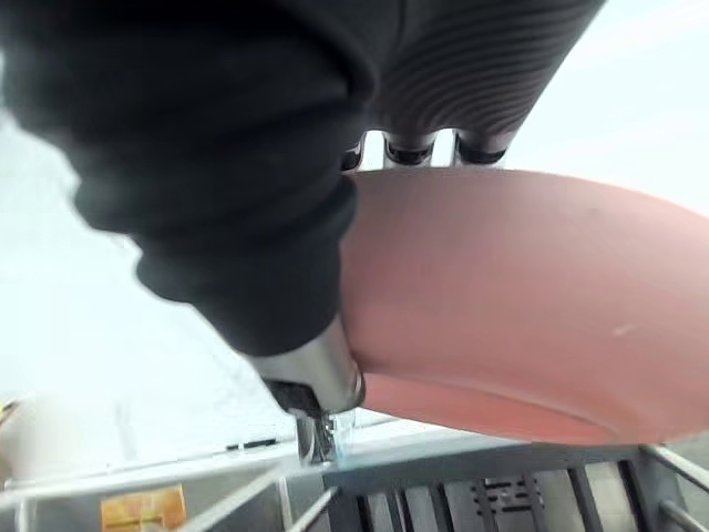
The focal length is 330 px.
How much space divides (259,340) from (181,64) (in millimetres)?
52

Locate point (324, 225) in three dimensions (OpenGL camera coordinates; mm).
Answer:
(-4, 10, -63)

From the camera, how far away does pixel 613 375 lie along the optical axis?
80 mm

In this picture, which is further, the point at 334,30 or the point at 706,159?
the point at 706,159

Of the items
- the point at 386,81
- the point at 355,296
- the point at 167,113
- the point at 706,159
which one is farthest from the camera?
the point at 706,159

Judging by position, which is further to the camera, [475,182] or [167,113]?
[475,182]

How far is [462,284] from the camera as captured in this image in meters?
0.085

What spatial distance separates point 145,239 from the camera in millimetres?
58

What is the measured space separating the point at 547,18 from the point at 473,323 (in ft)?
0.199

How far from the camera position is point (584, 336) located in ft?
0.263

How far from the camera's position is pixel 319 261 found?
2.69 inches

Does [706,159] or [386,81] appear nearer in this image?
[386,81]

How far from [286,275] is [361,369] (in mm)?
44

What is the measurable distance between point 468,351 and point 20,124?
9.5 cm

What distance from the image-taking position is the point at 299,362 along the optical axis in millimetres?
83

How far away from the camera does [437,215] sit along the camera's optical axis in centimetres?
8.8

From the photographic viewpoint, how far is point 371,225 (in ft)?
0.296

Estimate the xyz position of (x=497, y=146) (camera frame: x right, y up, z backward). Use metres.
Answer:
(0.043, 0.038, -0.095)

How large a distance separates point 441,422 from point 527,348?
0.108 m

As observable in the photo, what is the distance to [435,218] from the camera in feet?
0.289

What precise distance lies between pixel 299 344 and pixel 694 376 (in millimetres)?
93

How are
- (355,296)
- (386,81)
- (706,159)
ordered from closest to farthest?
(386,81) → (355,296) → (706,159)

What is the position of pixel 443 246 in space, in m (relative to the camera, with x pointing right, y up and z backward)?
(0.026, 0.009, -0.088)
